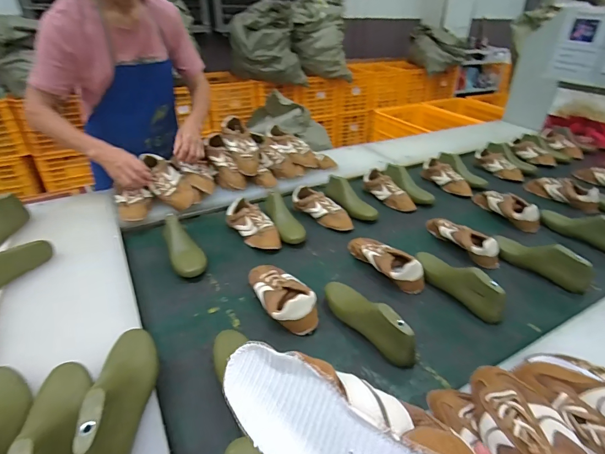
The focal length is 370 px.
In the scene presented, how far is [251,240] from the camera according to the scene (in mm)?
1018

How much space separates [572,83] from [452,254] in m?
1.338

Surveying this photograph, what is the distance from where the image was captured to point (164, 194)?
1114 mm

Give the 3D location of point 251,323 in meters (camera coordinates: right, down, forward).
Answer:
(-0.106, 0.205, 0.786)

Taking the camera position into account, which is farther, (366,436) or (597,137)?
(597,137)

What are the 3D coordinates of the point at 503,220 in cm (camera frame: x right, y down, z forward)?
(63.2, -2.1, 111.8)

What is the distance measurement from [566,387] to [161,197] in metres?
1.034

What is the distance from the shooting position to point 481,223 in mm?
1141

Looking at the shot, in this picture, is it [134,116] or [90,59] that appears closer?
[90,59]

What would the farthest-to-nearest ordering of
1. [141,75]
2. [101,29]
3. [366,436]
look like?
[141,75] > [101,29] > [366,436]

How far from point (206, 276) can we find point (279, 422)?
0.641 m

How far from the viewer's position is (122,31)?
110.1cm

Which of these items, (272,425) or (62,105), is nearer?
(272,425)

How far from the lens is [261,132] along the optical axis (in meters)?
1.391

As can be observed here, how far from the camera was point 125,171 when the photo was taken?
105.0 centimetres

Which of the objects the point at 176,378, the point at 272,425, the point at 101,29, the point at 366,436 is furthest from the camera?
the point at 101,29

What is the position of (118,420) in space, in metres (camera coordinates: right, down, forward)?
(-0.249, 0.263, 0.513)

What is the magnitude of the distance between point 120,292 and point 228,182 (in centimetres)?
49.4

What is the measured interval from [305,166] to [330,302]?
2.094ft

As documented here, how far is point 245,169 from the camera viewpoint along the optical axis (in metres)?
1.211

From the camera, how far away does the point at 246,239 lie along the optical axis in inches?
40.46

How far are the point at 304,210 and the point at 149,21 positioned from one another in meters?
0.738

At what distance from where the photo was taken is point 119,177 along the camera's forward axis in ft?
3.508
